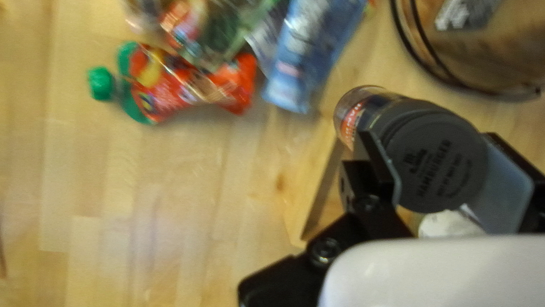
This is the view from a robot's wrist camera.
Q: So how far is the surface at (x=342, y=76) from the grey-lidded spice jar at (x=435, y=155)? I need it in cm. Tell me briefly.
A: The distance from the surface at (x=342, y=76) to the grey-lidded spice jar at (x=435, y=155) is 24.0 cm.
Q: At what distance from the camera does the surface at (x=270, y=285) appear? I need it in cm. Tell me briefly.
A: In camera coordinates, the surface at (x=270, y=285) has a depth of 10.3 cm.
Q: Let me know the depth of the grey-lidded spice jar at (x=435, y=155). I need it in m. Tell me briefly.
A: The grey-lidded spice jar at (x=435, y=155) has a depth from the camera of 0.146 m.
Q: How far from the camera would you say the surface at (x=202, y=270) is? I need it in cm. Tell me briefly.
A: Looking through the camera, the surface at (x=202, y=270) is about 41.5 cm away.
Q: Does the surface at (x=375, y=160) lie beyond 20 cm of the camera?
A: No
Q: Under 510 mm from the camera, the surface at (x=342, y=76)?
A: Yes
